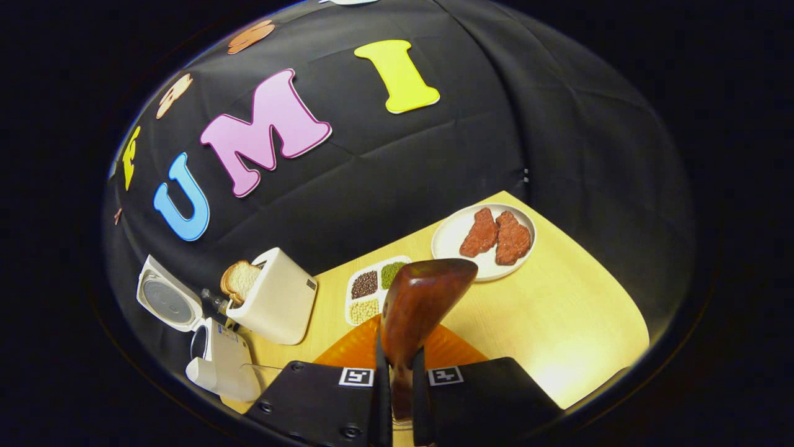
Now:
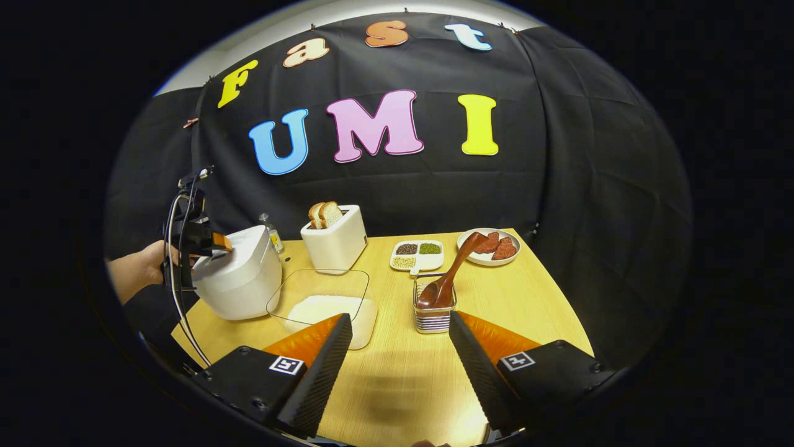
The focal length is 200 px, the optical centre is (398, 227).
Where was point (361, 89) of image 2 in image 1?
[228, 98]
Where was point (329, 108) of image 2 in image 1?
[202, 138]
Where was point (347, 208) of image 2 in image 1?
[264, 258]
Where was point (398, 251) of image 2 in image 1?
[354, 291]
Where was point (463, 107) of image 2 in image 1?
[366, 60]
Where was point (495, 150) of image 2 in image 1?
[435, 96]
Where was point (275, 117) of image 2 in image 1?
[164, 177]
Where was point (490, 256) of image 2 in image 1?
[491, 257]
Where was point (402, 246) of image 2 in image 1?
[358, 280]
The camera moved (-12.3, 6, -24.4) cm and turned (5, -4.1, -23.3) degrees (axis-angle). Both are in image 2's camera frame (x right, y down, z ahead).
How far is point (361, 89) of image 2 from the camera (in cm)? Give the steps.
In image 1: (228, 98)
Lens distortion: too large to triangulate
Estimated depth ≈ 60.6 cm
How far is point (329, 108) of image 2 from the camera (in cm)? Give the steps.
In image 1: (202, 138)
Lens distortion: too large to triangulate
Estimated depth ≈ 63.7 cm
